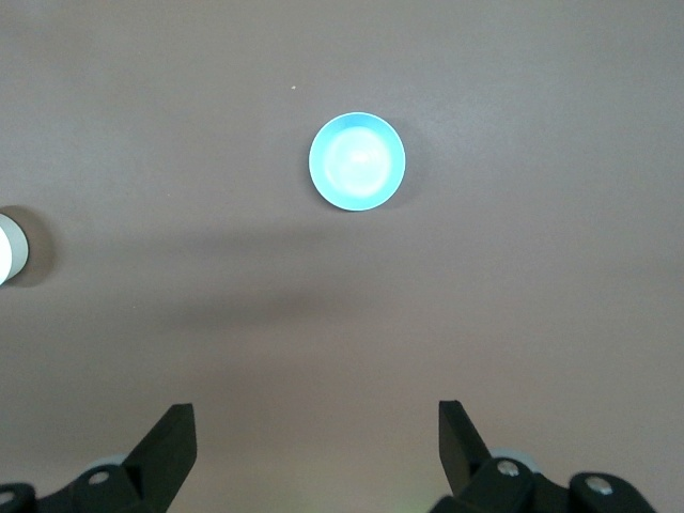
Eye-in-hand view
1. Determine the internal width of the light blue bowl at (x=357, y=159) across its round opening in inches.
approximately 4.5 inches
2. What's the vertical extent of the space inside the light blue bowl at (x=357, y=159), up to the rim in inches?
approximately 0.7 inches
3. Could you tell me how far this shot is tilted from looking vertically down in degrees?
approximately 11°
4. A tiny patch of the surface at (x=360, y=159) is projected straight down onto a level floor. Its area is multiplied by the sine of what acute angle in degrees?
approximately 89°
